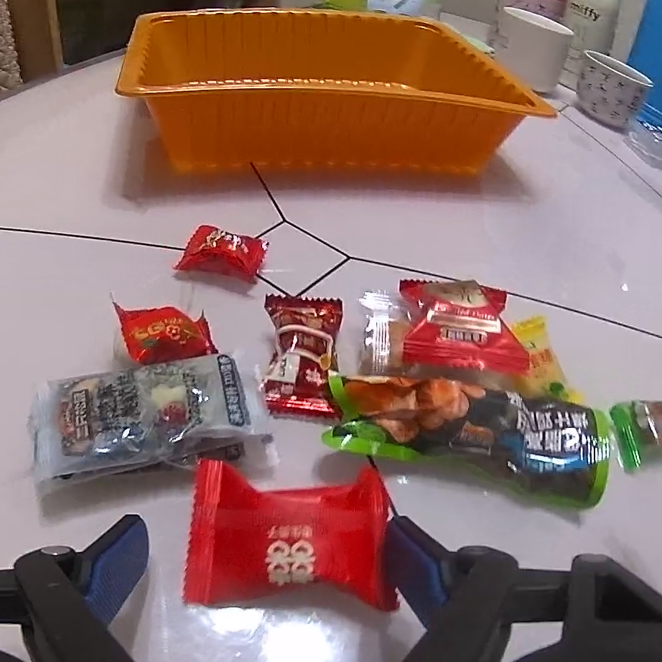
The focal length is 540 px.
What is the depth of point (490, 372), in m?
0.20
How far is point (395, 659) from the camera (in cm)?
15.7
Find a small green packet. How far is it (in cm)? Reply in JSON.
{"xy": [647, 434], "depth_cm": 19.9}
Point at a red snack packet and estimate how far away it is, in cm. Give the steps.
Pixel: (309, 324)
Edge pixels: (274, 355), (336, 357)
Apparent size = √((336 − 274)² + (357 − 355)²) = 62 px
Real size ≈ 2.6 cm
Distance = focal length × real size ÷ apparent size = 540 × 2.6 ÷ 62 = 22.6 cm
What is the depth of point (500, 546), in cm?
18.1
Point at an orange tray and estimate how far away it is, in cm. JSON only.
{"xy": [273, 87], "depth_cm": 25.4}
